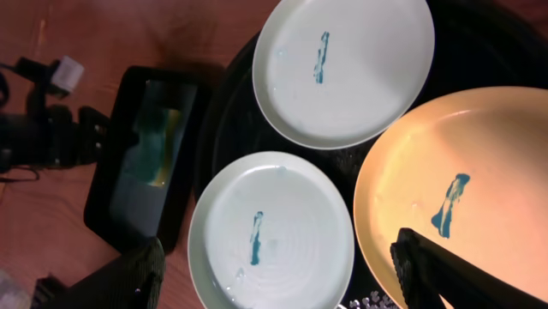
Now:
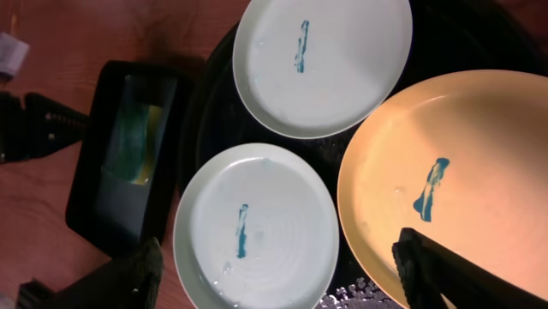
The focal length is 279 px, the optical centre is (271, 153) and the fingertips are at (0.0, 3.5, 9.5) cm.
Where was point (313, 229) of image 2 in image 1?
[327, 239]
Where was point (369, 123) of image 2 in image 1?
[388, 135]
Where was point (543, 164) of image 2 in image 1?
out of view
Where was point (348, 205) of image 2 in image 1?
[364, 217]
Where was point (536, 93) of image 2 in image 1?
out of view
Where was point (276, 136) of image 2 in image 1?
[293, 145]
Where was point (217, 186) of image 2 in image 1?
[232, 193]
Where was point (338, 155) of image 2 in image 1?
[355, 167]
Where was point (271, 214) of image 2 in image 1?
[286, 222]
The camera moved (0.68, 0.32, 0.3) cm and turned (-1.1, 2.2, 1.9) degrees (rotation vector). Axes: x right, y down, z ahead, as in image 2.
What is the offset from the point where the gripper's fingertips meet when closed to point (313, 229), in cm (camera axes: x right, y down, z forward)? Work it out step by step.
Match in image 1: (327, 239)
Lens distortion: small
With the camera's turn undone = (327, 239) rotated by (1.1, -2.2, -1.9) degrees = (318, 231)
Shift in x = 318 - 313 = 5 px, too small to triangulate
Depth by eye ≈ 27.4 cm
Right of the camera = (x - centre x) · depth / focal length = (313 - 271) · 27.4 / 279 = 4.1 cm
Down from the camera = (y - centre y) · depth / focal length = (229 - 153) · 27.4 / 279 = 7.5 cm
From the fingertips = (right, down, depth) - fingertips = (4.1, 7.5, 27.4) - (0.0, 3.5, 9.5) = (4.1, 4.0, 17.9) cm
Would the fingertips close on that exact spot? no
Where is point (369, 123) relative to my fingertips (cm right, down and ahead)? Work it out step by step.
Match in image 1: (388, 135)
Lens distortion: small
With the camera's turn undone = (388, 135) rotated by (1.1, -2.2, -1.9) degrees = (375, 126)
Shift in x = 375 - 369 = 6 px, too small to triangulate
Depth by eye ≈ 24.6 cm
Right of the camera = (x - centre x) · depth / focal length = (369 - 271) · 24.6 / 279 = 8.6 cm
Down from the camera = (y - centre y) · depth / focal length = (123 - 153) · 24.6 / 279 = -2.6 cm
From the fingertips = (right, down, depth) - fingertips = (8.6, -2.6, 24.6) - (0.0, 3.5, 9.5) = (8.6, -6.1, 15.1) cm
Would the fingertips close on that exact spot? no
